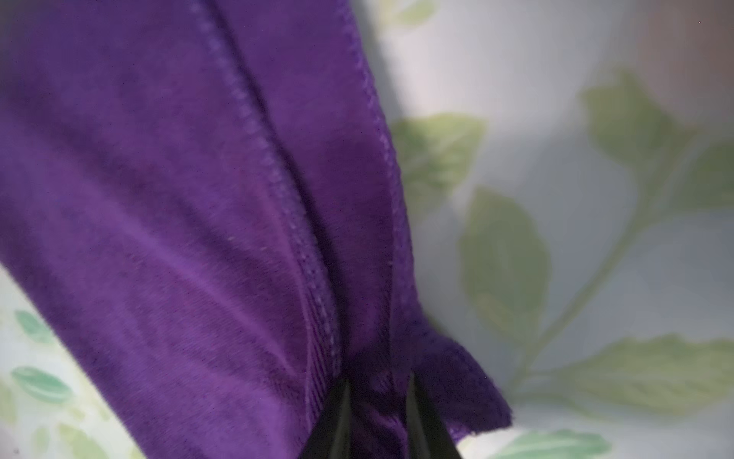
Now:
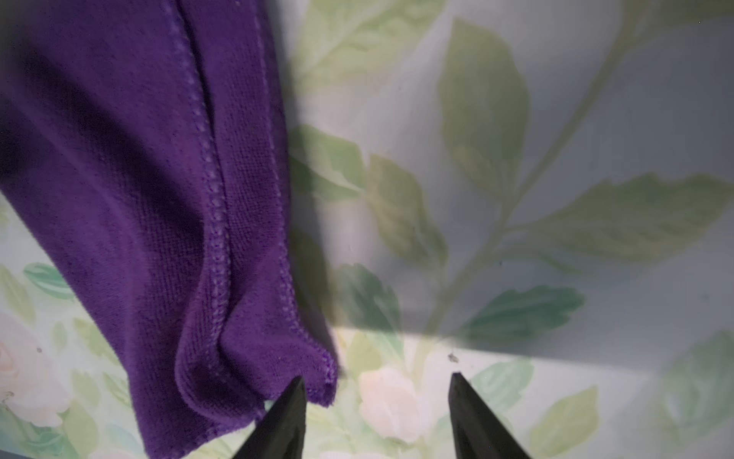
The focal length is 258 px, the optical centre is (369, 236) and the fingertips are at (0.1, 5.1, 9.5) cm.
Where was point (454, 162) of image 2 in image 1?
[476, 309]
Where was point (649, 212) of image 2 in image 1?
[674, 368]
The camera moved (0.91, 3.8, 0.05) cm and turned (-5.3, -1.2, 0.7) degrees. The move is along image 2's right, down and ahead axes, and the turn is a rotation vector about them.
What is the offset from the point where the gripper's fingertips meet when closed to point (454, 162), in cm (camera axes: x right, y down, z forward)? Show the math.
Match in image 1: (476, 309)
Lens distortion: small
Without the rotation = (476, 309) rotated by (5.3, 1.2, -0.7) degrees = (481, 283)
Parallax in y = 283 − 162 = 121 px
Pixels from centre = 283 − 236 = 47 px
Depth = (focal length × move down − pixels from centre × move ahead) ÷ parallax = (258 × 3.8 − 47 × 0.05) ÷ 121 = (980.4 − 2.35) ÷ 121 = 978.05 ÷ 121 = 8.1 cm
Right of the camera = (x − centre x) × depth ÷ focal length = (454 − 369) × 8.1 ÷ 258 = 2.7 cm
Down from the camera = (y − centre y) × depth ÷ focal length = (162 − 236) × 8.1 ÷ 258 = -2.3 cm
From the fingertips = (right, down, depth) − fingertips = (2.7, -2.3, 8.1) − (0.1, 5.1, 9.5) = (2.6, -7.4, -1.4) cm
Between the fingers? no
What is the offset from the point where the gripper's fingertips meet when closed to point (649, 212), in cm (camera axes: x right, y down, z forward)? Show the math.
Match in image 1: (674, 368)
Lens distortion: small
Without the rotation = (674, 368) rotated by (5.3, 1.2, -0.7) degrees = (676, 338)
Parallax in y = 338 − 212 = 126 px
Pixels from centre = 338 − 236 = 102 px
Depth = (focal length × move down − pixels from centre × move ahead) ÷ parallax = (258 × 3.8 − 102 × 0.05) ÷ 126 = (980.4 − 5.1) ÷ 126 = 975.3 ÷ 126 = 7.7 cm
Right of the camera = (x − centre x) × depth ÷ focal length = (649 − 369) × 7.7 ÷ 258 = 8.4 cm
Down from the camera = (y − centre y) × depth ÷ focal length = (212 − 236) × 7.7 ÷ 258 = -0.7 cm
From the fingertips = (right, down, depth) − fingertips = (8.4, -0.7, 7.7) − (0.1, 5.1, 9.5) = (8.3, -5.8, -1.8) cm
Between the fingers? no
